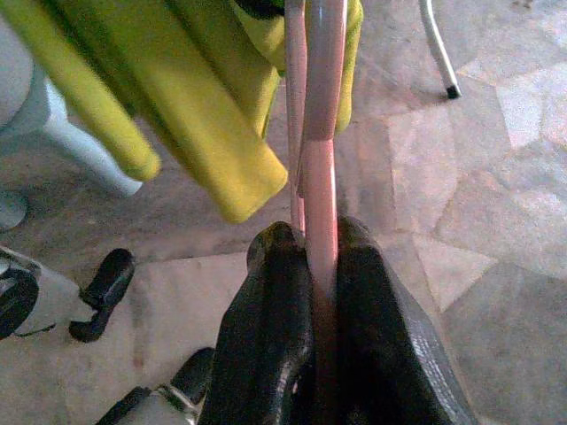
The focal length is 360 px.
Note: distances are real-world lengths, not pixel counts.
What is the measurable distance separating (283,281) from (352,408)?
0.024 metres

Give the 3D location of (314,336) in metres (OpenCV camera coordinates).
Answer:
(0.006, 0.024, 0.068)

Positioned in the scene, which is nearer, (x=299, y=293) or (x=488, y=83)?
(x=299, y=293)

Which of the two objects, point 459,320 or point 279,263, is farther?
point 459,320

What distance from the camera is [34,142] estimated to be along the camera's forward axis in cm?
52.3

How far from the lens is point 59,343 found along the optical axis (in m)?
0.690

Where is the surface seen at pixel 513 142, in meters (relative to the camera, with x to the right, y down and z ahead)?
(0.510, -0.147, 0.799)

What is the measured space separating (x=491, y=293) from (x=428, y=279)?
0.419ft

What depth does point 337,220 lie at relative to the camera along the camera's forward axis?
0.267 ft

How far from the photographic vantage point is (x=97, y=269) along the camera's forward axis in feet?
2.396

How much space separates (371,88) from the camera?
2.701ft

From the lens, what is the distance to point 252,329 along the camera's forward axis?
5.9 cm

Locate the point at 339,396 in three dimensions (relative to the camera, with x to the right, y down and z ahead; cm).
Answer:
(1.0, 3.4, 6.5)

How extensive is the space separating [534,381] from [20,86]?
99.6 cm

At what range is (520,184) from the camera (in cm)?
77.6

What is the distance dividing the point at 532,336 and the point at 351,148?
1.701 feet

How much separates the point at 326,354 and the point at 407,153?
78.0 cm

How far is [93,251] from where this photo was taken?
0.741 metres

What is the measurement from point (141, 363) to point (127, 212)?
0.302 meters

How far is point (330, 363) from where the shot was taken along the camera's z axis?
67 mm

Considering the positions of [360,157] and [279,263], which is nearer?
[279,263]
